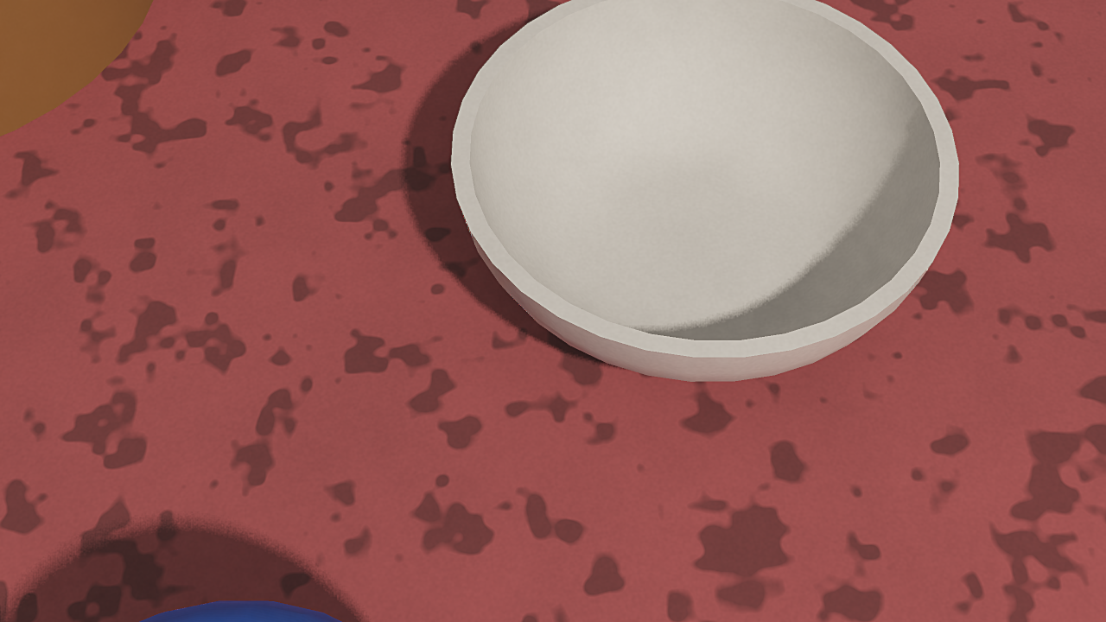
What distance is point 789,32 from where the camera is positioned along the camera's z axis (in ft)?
0.826

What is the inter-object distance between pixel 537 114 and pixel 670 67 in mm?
28

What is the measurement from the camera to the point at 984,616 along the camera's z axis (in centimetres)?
21.2

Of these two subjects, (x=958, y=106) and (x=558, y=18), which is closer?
(x=558, y=18)

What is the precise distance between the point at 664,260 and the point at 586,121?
31mm

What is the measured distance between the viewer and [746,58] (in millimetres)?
257

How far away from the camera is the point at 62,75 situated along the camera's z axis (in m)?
0.271

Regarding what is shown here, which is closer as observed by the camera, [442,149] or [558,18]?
[558,18]

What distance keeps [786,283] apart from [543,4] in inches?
3.39

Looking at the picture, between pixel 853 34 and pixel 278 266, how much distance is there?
0.358ft

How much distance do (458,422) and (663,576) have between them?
4.3 centimetres

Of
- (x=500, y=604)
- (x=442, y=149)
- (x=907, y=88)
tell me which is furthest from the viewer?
(x=442, y=149)

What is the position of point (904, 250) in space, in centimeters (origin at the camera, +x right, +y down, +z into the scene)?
(5.7, -1.0, 22.9)

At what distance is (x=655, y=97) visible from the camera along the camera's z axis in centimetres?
26.1

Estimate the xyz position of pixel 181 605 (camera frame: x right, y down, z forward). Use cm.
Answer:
(-5.7, 4.5, 21.4)

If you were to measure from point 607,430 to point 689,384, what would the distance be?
1.6 cm

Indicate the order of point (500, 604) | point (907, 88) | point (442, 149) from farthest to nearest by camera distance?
point (442, 149), point (907, 88), point (500, 604)

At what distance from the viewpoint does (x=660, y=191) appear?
0.255 meters

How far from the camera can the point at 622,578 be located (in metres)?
0.216

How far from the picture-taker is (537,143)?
0.251 metres

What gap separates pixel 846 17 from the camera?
9.67 inches

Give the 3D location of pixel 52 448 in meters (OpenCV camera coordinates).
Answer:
(-0.082, 0.023, 0.230)

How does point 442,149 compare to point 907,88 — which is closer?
point 907,88
